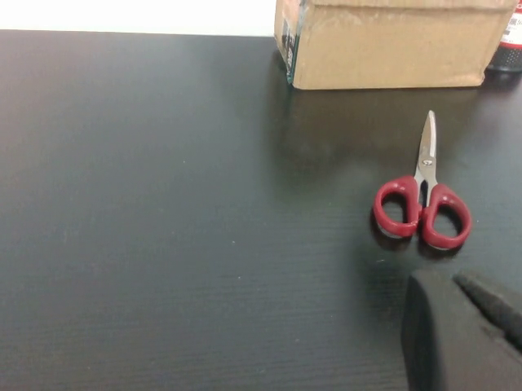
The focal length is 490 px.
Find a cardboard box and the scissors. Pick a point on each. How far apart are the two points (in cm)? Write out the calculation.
Cardboard box: at (338, 44), depth ≈ 44.4 cm
Scissors: at (406, 186), depth ≈ 35.4 cm
Offset in the image plane ≈ 13.6 cm
Depth offset = 44.4 − 35.4 = 9.0 cm
Total distance = √(offset in the image plane² + depth offset²) = √(13.6² + 9.0²) = 16.3 cm
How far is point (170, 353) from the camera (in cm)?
25.2
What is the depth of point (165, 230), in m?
0.315
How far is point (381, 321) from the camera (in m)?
0.278
